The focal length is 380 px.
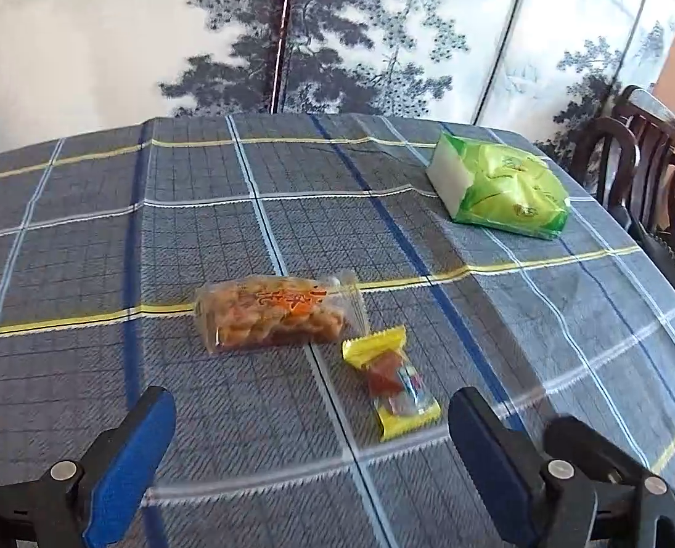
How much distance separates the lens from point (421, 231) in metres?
0.318

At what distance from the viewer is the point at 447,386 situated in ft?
0.713

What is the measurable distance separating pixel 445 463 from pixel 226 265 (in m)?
0.187

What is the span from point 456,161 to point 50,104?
1.867ft

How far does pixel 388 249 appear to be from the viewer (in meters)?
0.295

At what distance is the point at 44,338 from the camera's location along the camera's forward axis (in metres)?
0.178

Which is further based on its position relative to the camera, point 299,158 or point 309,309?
point 299,158

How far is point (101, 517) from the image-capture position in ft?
0.172

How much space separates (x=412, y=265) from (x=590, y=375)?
172 millimetres

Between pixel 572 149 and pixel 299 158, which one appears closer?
pixel 299 158

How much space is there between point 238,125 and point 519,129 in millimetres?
783

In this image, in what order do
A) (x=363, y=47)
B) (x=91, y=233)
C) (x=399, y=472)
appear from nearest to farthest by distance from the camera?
(x=399, y=472), (x=91, y=233), (x=363, y=47)

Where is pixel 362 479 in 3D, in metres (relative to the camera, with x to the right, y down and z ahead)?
(0.014, 0.102, 0.169)

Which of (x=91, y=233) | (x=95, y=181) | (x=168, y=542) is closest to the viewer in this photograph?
(x=168, y=542)

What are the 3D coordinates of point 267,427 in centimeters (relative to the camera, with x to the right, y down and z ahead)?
(-3.5, 7.8, 17.8)

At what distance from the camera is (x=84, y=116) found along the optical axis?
17.85 inches

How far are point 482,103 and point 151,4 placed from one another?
27.93 inches

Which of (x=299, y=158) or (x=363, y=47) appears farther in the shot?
(x=363, y=47)

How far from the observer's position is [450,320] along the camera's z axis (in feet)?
0.837

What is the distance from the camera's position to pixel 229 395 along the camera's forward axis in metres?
0.186

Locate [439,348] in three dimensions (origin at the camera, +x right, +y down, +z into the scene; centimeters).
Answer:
(6.7, 4.8, 23.7)

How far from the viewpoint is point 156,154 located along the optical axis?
332mm

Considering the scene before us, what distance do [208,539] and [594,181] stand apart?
1262 mm
